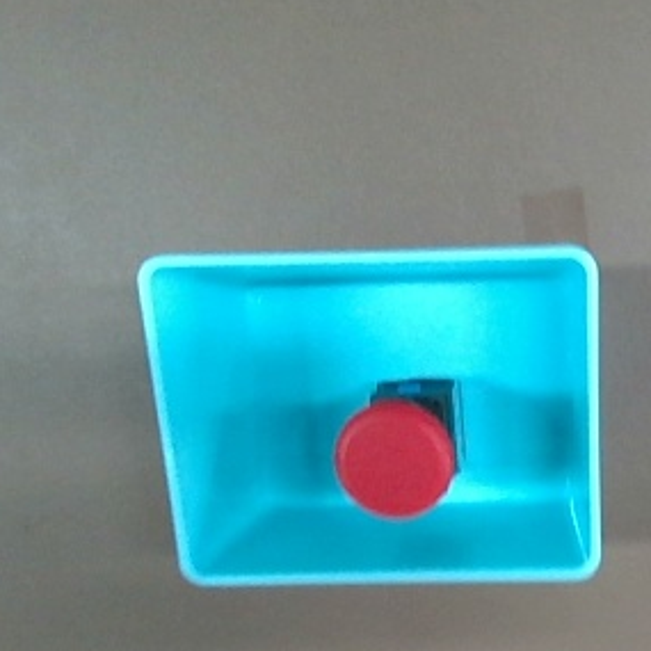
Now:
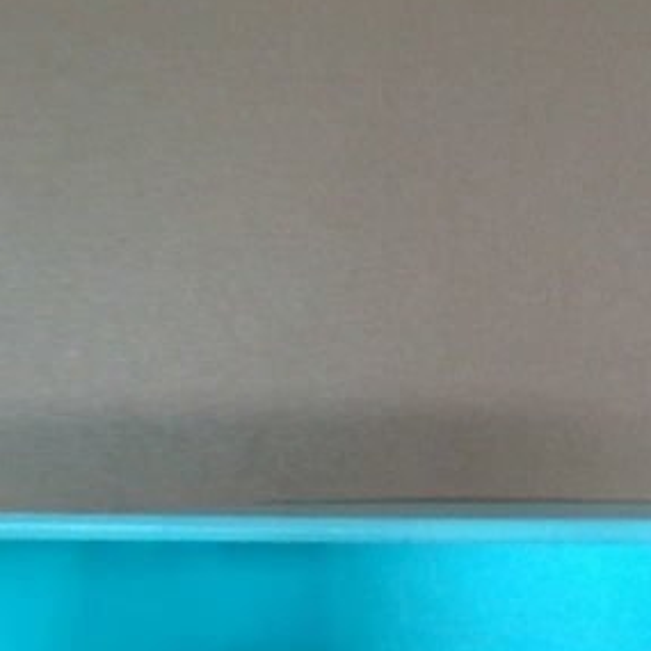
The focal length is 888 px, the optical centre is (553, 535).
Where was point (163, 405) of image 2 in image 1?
[210, 217]
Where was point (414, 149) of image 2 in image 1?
[345, 71]
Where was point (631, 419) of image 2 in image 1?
[468, 222]
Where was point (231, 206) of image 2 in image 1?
[244, 103]
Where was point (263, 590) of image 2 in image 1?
[272, 322]
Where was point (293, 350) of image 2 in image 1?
[283, 185]
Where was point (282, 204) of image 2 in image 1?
[272, 101]
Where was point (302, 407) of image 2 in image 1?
[289, 218]
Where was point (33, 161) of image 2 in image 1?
[128, 75]
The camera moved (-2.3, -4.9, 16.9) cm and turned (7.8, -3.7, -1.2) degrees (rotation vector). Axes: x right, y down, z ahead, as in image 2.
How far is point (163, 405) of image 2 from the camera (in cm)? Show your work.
Match in image 1: (210, 217)
Lens distortion: small
Without the rotation = (210, 217) rotated by (-7.8, 3.7, 1.2) degrees = (291, 347)
Parallax in x = 291 - 163 = 128 px
Pixels from centre = 291 - 553 = -262 px
Depth = (focal length * move right - pixels from centre * move ahead) / parallax = (888 * (-2.3) - (-262) * 16.9) / 128 = (-2042.4 - (-4427.8)) / 128 = 2385.4 / 128 = 18.6 cm
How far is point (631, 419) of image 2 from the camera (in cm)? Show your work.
Match in image 1: (468, 222)
Lens distortion: small
Without the rotation = (468, 222) rotated by (-7.8, 3.7, 1.2) degrees = (533, 352)
Parallax in x = 533 - 631 = -98 px
Pixels from centre = 533 - 553 = -20 px
Depth = (focal length * move right - pixels from centre * move ahead) / parallax = (888 * (-2.3) - (-20) * 16.9) / (-98) = (-2042.4 - (-338)) / (-98) = -1704.4 / (-98) = 17.4 cm
